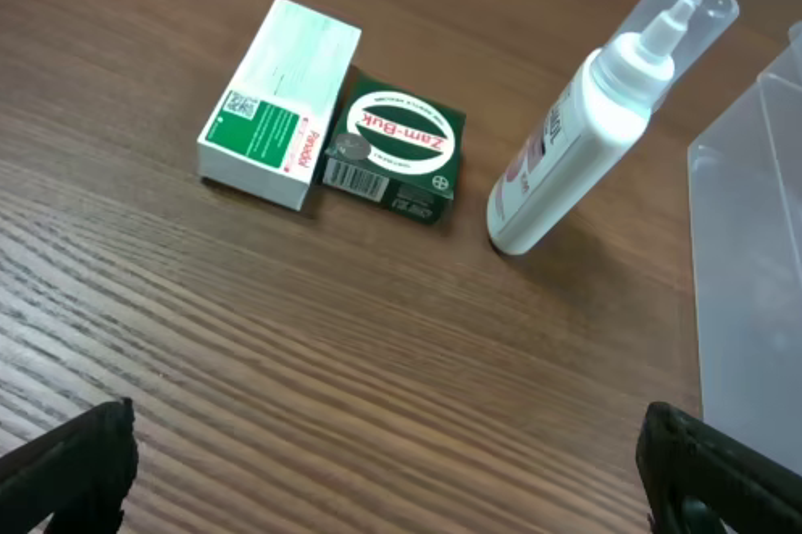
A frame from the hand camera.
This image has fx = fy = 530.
If the photo were mistakenly rotated 180 degrees and then flipped left-to-right, which side of centre would the container at (799, 154) be on, left or right?

Right.

If only the left half of the picture were blacked out, would the white spray bottle at (599, 116) be mostly blacked out too?

No.

